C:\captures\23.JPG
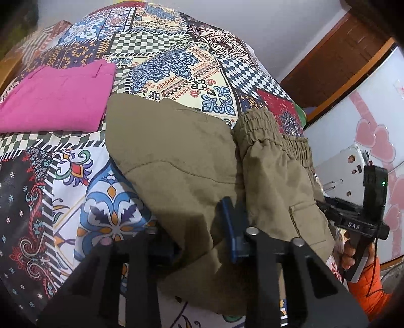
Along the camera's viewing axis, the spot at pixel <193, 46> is 0.23 metres out.
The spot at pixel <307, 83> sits 1.47 metres from the camera.
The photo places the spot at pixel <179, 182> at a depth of 0.11 metres.
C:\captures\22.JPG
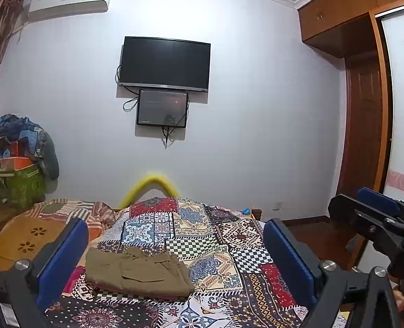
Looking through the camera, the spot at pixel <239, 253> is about 0.71 metres away.
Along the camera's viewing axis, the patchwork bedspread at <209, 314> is 0.43 metres out.
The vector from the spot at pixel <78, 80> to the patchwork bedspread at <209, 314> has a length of 1.82 metres.
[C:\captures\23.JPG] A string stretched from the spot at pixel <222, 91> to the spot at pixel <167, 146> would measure 0.14 metres.
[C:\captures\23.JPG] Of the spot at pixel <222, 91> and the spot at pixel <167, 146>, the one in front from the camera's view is the spot at pixel <167, 146>.
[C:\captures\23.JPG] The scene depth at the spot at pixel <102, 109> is 0.16 metres.
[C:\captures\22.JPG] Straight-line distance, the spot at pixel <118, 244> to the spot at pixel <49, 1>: 2.11 metres.
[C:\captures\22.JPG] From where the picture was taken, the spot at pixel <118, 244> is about 0.74 metres away.
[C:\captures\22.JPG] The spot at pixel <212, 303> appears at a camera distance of 0.47 metres.
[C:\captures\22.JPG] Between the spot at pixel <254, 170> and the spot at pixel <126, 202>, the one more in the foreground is the spot at pixel <126, 202>.
